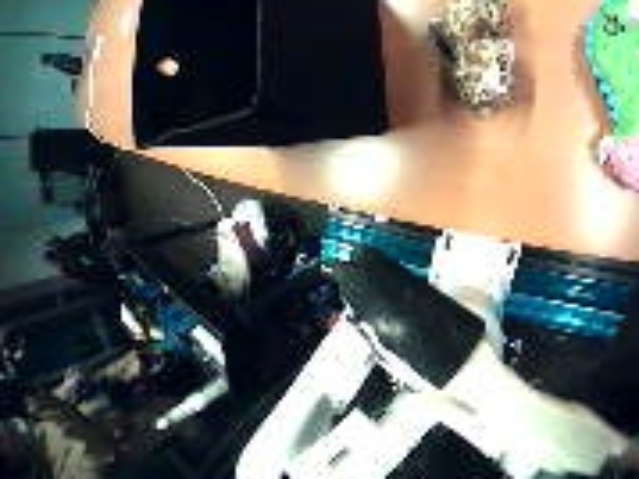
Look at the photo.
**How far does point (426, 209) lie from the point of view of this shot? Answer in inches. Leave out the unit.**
15.6

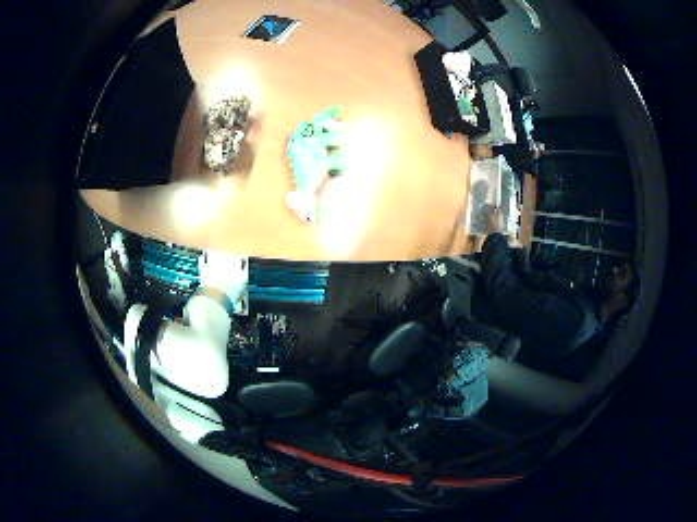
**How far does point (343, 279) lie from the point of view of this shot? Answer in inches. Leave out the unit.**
51.6

